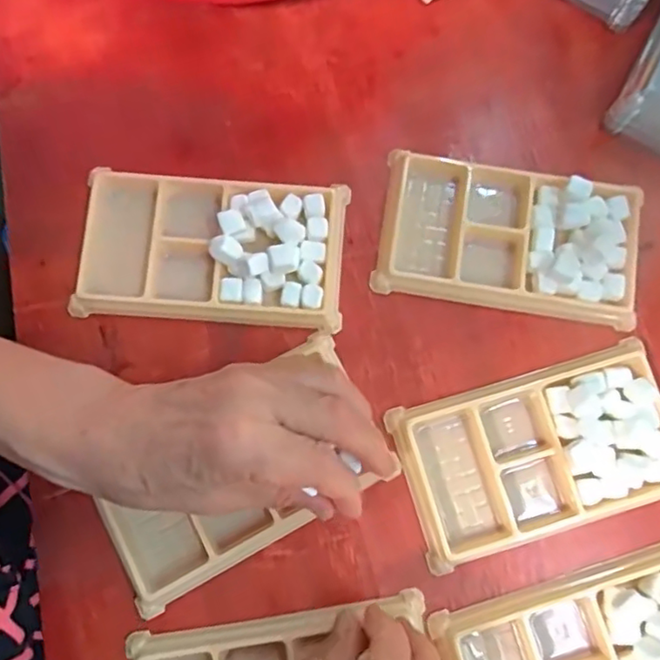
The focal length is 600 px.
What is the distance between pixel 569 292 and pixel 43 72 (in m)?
0.31

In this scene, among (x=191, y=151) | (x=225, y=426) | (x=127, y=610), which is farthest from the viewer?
(x=191, y=151)

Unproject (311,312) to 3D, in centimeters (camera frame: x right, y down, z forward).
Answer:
(-0.9, -0.9, 30.3)

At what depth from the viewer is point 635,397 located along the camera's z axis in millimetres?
298

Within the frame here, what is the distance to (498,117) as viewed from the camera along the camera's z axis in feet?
1.11

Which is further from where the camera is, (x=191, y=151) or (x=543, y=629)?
(x=191, y=151)

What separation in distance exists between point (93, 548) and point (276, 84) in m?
0.26

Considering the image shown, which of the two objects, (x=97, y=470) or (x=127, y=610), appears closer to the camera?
(x=97, y=470)

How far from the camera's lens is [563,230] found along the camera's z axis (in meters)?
0.32

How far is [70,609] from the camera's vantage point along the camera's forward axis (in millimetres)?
291

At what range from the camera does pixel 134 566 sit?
28.3 centimetres

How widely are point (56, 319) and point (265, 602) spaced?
0.583ft

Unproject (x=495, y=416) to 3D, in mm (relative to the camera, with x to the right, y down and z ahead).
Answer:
(83, 44, 304)

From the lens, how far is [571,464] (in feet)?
0.95

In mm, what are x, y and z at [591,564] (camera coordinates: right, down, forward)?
(128, 115, 295)

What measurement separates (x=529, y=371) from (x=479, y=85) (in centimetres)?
16.3

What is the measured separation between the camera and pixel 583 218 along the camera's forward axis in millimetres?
307

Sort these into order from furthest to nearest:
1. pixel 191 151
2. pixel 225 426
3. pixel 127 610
pixel 191 151 > pixel 127 610 > pixel 225 426

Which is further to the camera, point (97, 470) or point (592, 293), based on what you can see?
point (592, 293)

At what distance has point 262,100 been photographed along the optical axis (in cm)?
33.1

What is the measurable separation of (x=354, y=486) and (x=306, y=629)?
0.261 feet

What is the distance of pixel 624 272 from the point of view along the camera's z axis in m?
0.31

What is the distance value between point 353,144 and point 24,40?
0.19 metres
